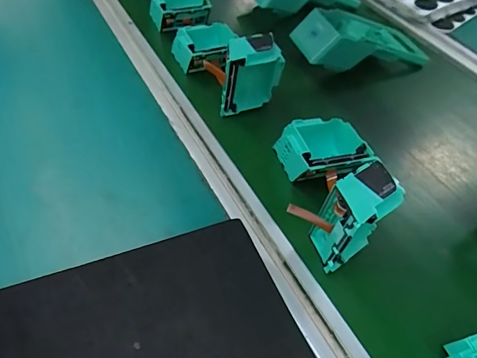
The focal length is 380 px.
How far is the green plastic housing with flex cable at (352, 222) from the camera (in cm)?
33.0
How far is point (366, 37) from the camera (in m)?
0.51
